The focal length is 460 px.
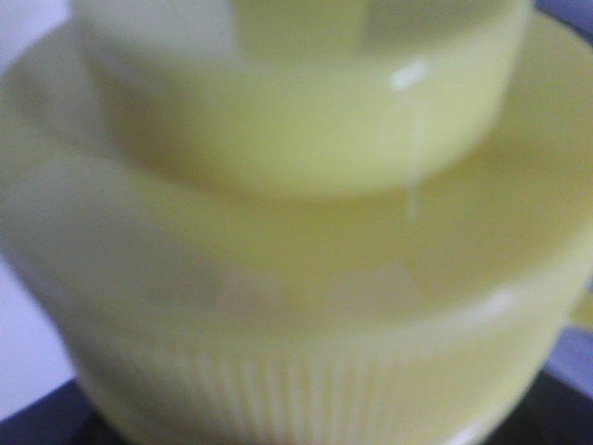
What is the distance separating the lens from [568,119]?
342 mm

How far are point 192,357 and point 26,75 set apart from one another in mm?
284

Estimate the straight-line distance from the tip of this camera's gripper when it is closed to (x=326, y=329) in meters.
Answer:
0.02

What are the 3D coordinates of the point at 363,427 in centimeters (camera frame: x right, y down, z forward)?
(1.5, 4.5, 9.6)

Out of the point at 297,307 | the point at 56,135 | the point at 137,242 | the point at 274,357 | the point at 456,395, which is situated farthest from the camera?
the point at 137,242

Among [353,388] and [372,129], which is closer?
[353,388]

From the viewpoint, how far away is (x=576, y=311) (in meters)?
0.23

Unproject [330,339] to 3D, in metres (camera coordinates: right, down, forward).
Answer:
(0.011, 0.038, 0.135)

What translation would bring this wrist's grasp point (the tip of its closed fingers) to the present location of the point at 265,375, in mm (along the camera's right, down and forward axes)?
(-11, 12, 6)

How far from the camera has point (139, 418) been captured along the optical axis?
6.5 centimetres

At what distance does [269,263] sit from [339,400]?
177mm

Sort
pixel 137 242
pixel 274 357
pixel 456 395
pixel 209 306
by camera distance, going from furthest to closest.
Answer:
pixel 137 242 → pixel 209 306 → pixel 274 357 → pixel 456 395

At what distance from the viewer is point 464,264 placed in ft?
0.98

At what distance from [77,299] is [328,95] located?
22.2 cm

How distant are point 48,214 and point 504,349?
8.00 inches

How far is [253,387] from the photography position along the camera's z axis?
0.10 m

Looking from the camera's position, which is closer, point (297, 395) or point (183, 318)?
point (297, 395)

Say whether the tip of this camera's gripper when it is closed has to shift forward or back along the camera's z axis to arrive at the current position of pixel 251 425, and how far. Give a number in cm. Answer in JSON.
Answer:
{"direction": "back", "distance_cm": 2.6}

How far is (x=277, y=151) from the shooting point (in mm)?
352

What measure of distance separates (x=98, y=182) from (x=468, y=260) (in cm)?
23.8

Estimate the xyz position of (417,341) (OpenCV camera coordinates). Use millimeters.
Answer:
(39, 41, 144)

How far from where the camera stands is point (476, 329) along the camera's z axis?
0.500ft

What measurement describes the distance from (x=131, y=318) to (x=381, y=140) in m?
0.22

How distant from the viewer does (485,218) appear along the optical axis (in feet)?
1.07

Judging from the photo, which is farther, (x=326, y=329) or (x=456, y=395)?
(x=326, y=329)

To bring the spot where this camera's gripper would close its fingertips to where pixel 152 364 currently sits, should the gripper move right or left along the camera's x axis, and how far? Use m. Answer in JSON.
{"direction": "left", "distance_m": 0.032}

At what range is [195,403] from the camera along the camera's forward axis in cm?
7.1
